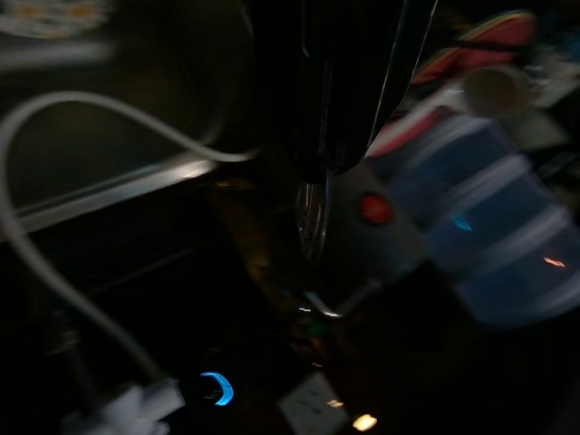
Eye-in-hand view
1. Please tell me the depth of the spot at <446, 204> as seen from the camera. Report lengths in cm. Leave out the unit.
55.8
2. What's the distance from my viewpoint to the spot at <352, 199> (cm)? Leave out the unit.
43.5
3. please estimate depth for the spot at <264, 216>
Report lengths in cm. Leave out the unit.
56.4
4. For the spot at <58, 114> and the spot at <134, 403>, whose distance to the camera is larger?
spot at <58, 114>
5. At what distance from the camera does the spot at <428, 132> appear (cm)? Leave out the unit.
55.8
6. How far back from the lens is the spot at <424, 159> (cm)? Leave out the unit.
57.7
7. what is distance between the spot at <446, 204> and the spot at <428, 132>
Report lengths in cm. Leave out the unit.
11.6
